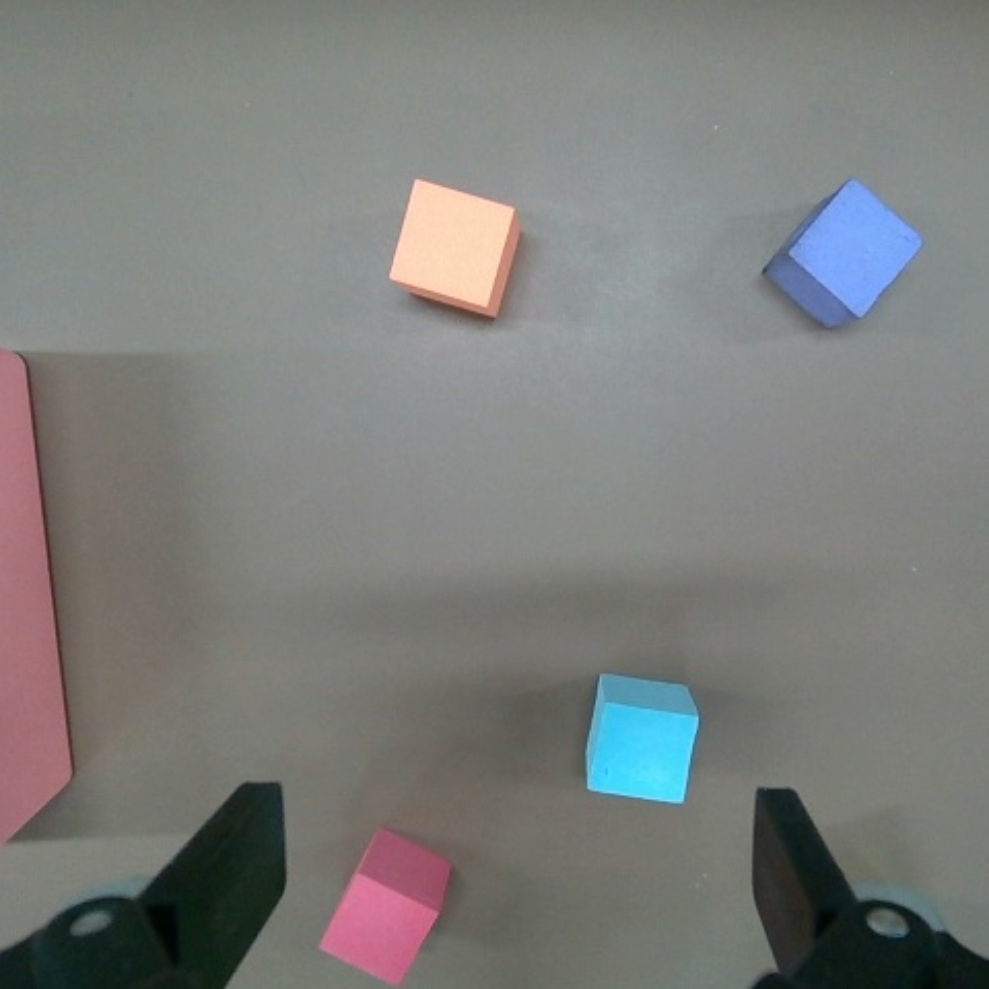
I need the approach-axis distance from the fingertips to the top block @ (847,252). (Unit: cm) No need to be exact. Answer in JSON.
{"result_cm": 31}
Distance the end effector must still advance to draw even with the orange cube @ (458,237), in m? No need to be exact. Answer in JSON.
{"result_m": 0.31}
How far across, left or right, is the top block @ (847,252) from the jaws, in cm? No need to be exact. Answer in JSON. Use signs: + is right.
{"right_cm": 17}
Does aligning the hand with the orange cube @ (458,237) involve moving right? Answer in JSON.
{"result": false}
